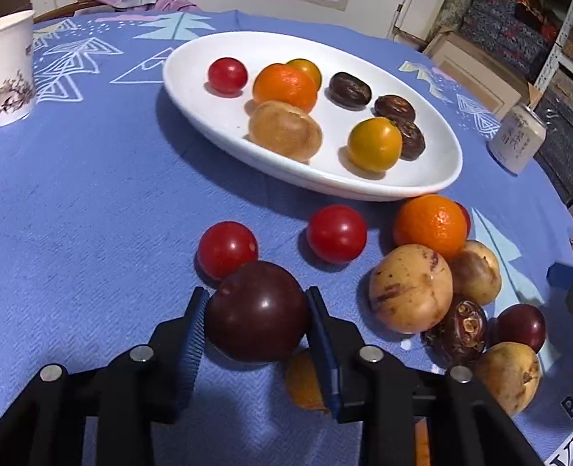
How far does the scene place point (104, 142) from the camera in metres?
0.173

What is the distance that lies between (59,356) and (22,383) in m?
0.023

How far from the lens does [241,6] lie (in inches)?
40.39

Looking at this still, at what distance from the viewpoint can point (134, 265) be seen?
0.429 feet

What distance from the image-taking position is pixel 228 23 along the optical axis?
363 mm

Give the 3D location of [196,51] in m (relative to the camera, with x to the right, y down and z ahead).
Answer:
(-0.077, -0.161, 0.230)

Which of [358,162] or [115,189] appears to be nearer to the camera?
[115,189]

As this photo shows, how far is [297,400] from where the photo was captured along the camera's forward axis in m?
0.111

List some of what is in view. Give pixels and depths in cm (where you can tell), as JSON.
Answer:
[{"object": "white plate", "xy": [210, 111]}, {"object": "dark plum", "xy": [258, 312], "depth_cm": 9.8}]

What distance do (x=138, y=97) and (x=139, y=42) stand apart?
0.141 metres

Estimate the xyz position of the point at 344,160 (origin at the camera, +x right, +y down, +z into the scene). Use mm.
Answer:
(42, -51, 212)

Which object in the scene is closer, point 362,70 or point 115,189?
point 115,189

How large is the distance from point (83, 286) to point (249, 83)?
0.218 meters

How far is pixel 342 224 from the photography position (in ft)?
0.484

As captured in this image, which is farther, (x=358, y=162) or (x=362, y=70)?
(x=362, y=70)

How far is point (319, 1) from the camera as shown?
1.089 m

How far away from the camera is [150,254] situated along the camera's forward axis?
137 millimetres

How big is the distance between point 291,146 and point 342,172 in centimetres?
5.0
